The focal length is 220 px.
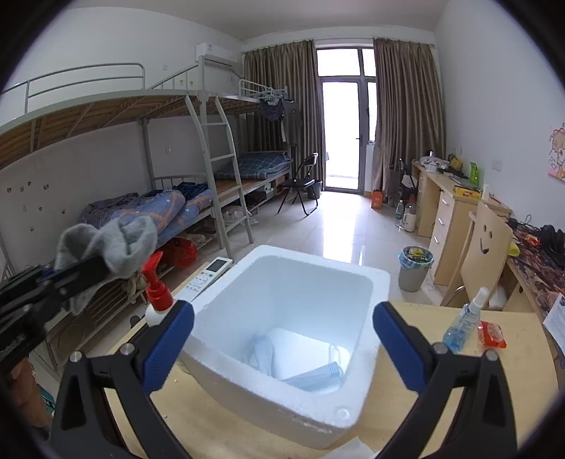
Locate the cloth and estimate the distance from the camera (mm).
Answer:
[117,243], 100 mm

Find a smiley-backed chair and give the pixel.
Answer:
(487, 247)

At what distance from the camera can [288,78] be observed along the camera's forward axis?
9.310 feet

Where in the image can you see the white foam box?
[310, 253]

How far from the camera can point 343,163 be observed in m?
3.41

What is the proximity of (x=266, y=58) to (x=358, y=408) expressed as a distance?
424.6 cm

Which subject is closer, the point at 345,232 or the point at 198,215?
the point at 198,215

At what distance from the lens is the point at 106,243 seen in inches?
4.03

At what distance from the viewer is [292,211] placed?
288.9 cm

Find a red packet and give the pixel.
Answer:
(490, 333)

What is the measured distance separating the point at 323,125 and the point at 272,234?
6.951ft

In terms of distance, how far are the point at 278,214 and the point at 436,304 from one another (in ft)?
7.00

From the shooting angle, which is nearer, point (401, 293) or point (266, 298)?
point (266, 298)

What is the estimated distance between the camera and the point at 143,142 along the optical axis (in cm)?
190.5

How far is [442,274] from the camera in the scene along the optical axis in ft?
4.41

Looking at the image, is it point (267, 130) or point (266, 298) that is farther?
point (267, 130)

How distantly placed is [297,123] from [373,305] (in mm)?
3495

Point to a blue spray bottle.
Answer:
(462,325)

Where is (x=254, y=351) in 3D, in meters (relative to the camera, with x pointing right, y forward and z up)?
(-0.040, 0.273, -0.154)

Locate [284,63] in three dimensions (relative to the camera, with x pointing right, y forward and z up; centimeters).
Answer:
(1.7, 271.2, 296.1)

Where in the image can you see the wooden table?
[406,314]

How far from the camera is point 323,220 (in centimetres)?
261.8

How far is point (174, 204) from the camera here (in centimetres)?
137.8
